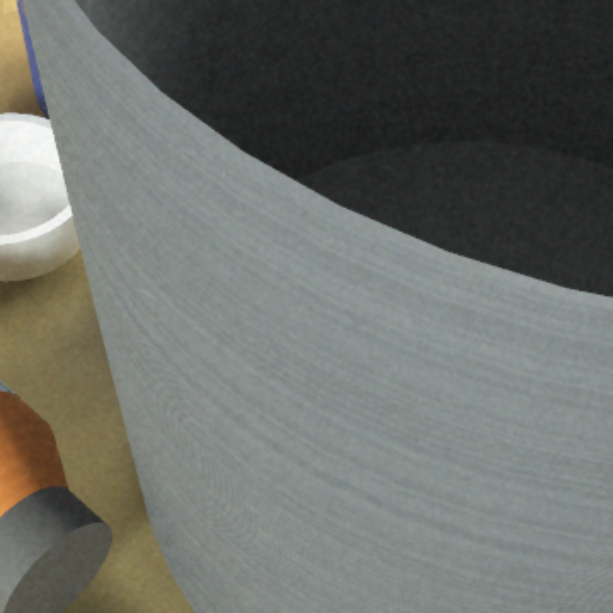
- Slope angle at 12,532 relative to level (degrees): 10°
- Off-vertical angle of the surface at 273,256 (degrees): 1°
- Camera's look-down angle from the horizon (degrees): 54°
